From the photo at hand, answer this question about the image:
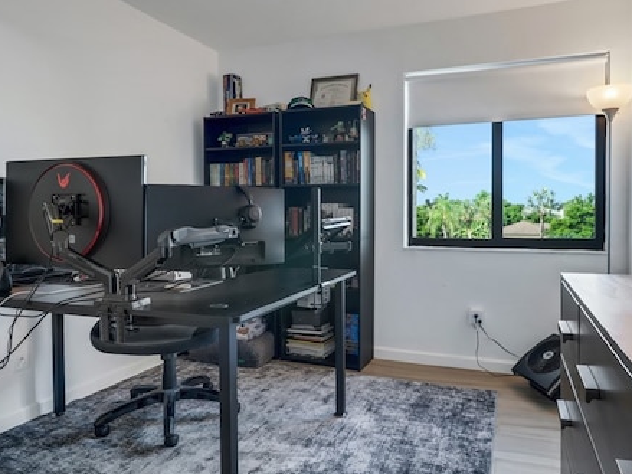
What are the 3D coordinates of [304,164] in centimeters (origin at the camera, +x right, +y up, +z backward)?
(-7, 55, -322)

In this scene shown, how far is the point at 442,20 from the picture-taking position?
2.92m

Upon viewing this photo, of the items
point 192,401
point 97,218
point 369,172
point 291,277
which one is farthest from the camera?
point 369,172

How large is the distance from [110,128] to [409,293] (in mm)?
2374

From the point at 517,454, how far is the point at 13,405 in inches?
104

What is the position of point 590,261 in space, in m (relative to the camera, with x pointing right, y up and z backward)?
(1.85, -0.17, -2.54)

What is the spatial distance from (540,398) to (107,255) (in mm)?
2441

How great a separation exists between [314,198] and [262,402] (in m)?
1.38

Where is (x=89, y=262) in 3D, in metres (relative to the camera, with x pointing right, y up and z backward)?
(-0.75, -0.09, -1.51)

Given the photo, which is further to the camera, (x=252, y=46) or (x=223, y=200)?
(x=252, y=46)

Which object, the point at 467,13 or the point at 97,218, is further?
the point at 467,13

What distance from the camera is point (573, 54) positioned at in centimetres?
252

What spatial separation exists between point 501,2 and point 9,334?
356 cm

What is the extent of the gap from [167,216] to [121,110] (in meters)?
1.77

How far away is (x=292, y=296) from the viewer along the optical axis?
170 cm

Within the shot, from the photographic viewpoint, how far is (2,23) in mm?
2403

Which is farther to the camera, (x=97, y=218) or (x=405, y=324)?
(x=405, y=324)

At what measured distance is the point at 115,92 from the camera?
9.79 feet

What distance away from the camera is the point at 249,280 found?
2111mm

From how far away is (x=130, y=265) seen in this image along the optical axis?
1.51 metres

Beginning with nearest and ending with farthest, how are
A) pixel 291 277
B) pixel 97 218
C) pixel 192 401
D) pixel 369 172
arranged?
pixel 97 218
pixel 291 277
pixel 192 401
pixel 369 172

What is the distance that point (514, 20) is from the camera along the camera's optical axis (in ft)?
8.85

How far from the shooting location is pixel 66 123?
8.89ft
